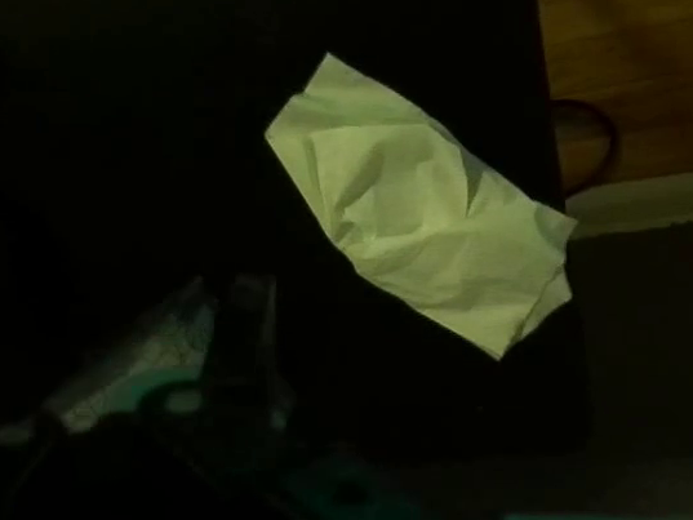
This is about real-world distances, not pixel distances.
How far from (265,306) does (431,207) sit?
474mm

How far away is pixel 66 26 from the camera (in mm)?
620

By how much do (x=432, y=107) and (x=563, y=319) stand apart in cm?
16.9

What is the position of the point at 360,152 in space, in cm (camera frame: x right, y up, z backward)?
(0.9, 6.9, -60.4)

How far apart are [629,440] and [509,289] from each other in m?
0.335

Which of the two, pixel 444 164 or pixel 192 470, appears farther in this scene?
pixel 444 164

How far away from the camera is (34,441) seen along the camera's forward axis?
108 mm

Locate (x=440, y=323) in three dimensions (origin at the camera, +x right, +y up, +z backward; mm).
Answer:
(63, -42, -642)

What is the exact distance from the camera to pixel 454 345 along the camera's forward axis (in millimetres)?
666

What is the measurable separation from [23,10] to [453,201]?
31.1cm

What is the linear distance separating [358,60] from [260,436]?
0.508 m

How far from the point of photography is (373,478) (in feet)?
0.317

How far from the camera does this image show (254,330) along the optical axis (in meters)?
0.139

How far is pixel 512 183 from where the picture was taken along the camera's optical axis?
621 millimetres

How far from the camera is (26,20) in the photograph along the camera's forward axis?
0.623 meters

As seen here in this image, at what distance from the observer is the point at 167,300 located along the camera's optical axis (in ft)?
2.253

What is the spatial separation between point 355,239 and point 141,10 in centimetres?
20.4

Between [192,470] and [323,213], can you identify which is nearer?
[192,470]

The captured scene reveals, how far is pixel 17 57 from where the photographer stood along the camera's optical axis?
63.5 cm

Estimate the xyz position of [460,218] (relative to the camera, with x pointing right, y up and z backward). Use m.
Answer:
(0.073, 0.027, -0.609)
